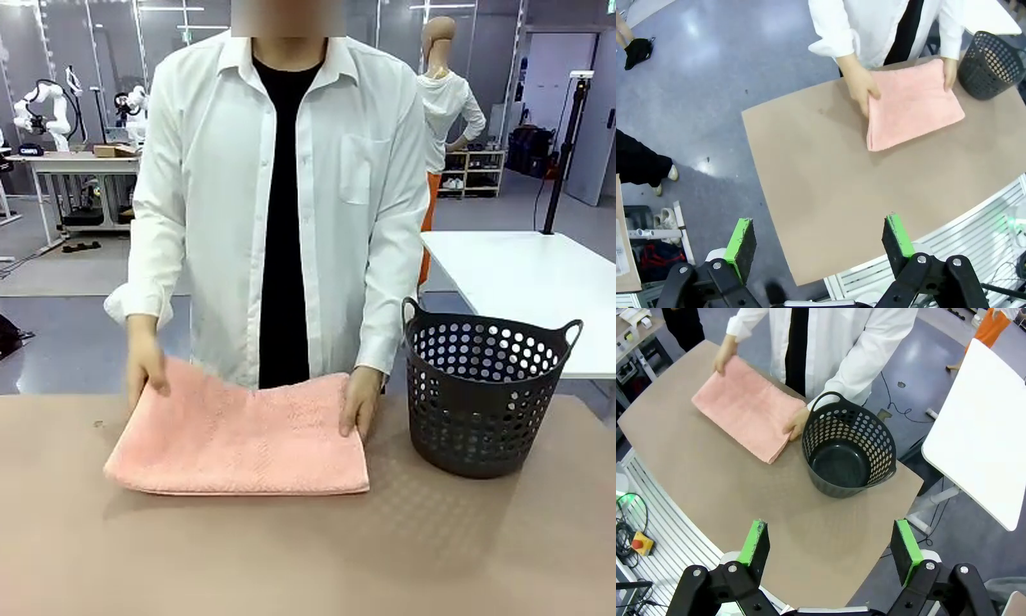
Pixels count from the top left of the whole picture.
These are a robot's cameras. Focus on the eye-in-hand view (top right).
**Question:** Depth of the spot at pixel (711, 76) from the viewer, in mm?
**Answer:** 1837 millimeters.

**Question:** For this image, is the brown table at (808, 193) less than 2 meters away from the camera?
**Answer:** Yes.

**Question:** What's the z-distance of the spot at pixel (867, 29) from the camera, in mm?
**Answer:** 648 millimeters.

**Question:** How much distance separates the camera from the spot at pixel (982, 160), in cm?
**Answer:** 70.9 centimeters.

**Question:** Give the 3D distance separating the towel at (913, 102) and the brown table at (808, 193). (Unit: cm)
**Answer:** 46.0 centimeters.

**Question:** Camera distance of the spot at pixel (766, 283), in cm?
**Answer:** 141.7 centimeters.

